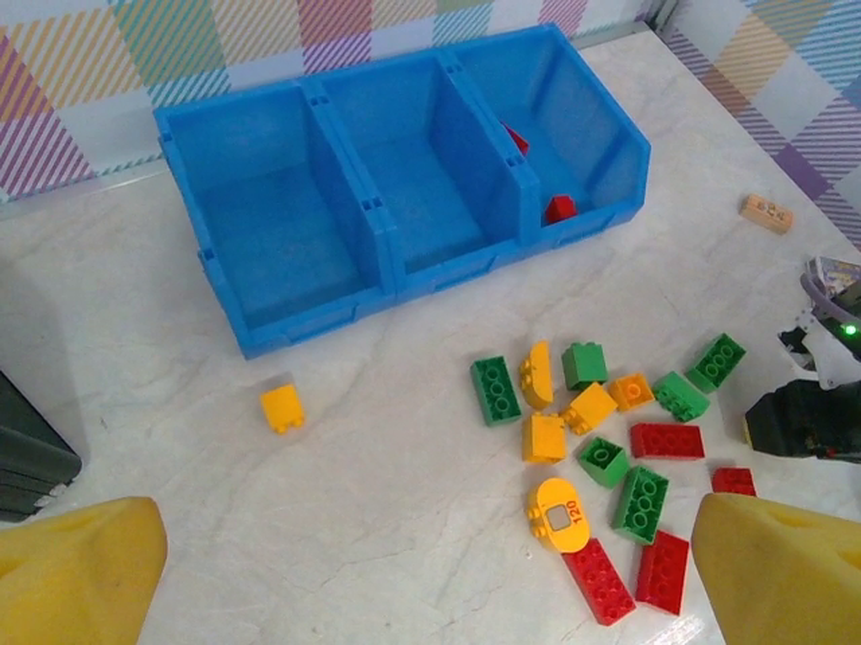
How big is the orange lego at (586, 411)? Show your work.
Physical span ≈ 4.7 cm
Edge pixels: (570, 426), (606, 394)
Span in the image = √((606 - 570)² + (426 - 394)²) = 48 px
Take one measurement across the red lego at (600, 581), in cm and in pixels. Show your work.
Physical span ≈ 3.5 cm
Edge pixels: (582, 592), (616, 572)
Span in the image = √((616 - 582)² + (592 - 572)²) = 39 px
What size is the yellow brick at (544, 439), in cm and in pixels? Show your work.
Physical span ≈ 4.3 cm
Edge pixels: (544, 415), (544, 462)
Span in the image = 462 - 415 = 47 px
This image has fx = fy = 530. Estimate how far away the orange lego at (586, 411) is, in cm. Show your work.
Depth = focal length × physical span / span in the image = 530 × 4.7 / 48 = 51.9 cm
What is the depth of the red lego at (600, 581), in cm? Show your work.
Depth = focal length × physical span / span in the image = 530 × 3.5 / 39 = 47.6 cm
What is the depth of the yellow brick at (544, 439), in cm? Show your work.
Depth = focal length × physical span / span in the image = 530 × 4.3 / 47 = 48.5 cm
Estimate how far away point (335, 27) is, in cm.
60.0
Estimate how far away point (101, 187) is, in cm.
58.6
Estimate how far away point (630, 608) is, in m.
0.447
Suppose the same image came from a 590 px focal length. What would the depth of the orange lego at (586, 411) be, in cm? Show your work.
Depth = focal length × physical span / span in the image = 590 × 4.7 / 48 = 57.8 cm
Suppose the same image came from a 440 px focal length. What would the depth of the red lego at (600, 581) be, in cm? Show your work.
Depth = focal length × physical span / span in the image = 440 × 3.5 / 39 = 39.5 cm
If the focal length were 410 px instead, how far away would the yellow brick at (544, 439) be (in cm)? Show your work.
Depth = focal length × physical span / span in the image = 410 × 4.3 / 47 = 37.5 cm
